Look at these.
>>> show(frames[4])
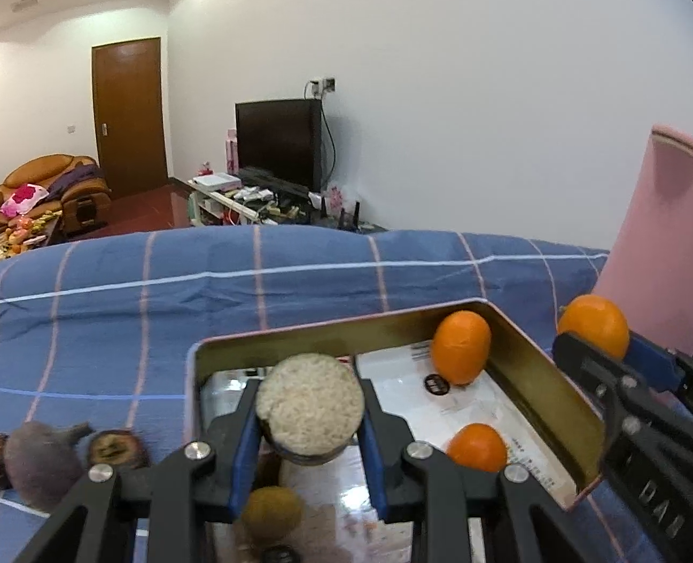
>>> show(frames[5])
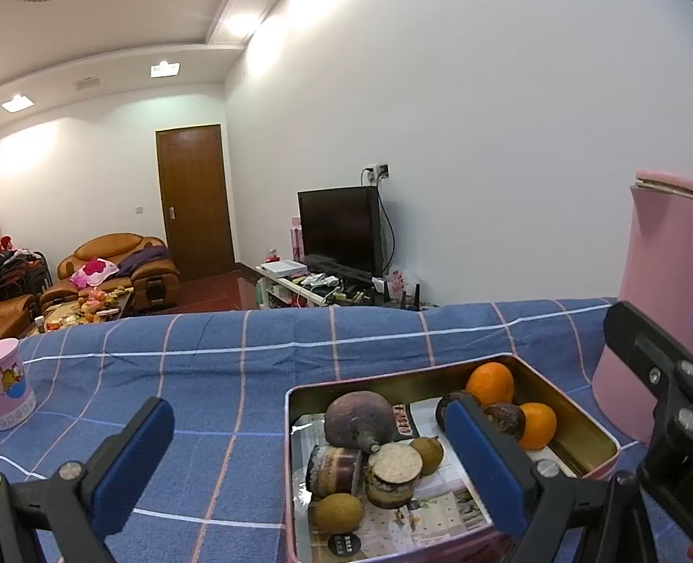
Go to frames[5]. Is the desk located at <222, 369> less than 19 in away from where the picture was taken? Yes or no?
Yes.
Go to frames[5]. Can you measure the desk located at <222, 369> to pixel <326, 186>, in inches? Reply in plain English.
The distance separating the desk located at <222, 369> and pixel <326, 186> is roughly 78.4 in.
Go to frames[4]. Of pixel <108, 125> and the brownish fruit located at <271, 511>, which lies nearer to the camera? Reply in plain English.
Pixel <108, 125> and the brownish fruit located at <271, 511> differ in depth, and the closer of them is the brownish fruit located at <271, 511>.
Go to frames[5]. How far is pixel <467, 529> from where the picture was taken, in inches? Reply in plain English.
Measured from the camera, pixel <467, 529> is 5.6 in away.
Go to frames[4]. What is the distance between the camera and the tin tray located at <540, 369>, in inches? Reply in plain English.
From the look of it, the tin tray located at <540, 369> is 6.9 in from the camera.
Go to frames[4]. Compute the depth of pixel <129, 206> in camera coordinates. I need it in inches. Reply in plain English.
The camera is separated from pixel <129, 206> by 120.7 in.
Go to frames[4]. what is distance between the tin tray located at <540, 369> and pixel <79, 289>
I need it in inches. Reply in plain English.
Between the tin tray located at <540, 369> and pixel <79, 289>, the distance is 13.4 in.
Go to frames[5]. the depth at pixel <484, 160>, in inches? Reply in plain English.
The camera is separated from pixel <484, 160> by 44.4 in.
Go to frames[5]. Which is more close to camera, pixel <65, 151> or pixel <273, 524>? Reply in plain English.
Of pixel <273, 524> and pixel <65, 151>, the one nearer the lens is pixel <273, 524>.
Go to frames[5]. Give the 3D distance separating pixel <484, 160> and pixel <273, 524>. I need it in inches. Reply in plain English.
distance from pixel <484, 160> to pixel <273, 524> is roughly 50.8 in
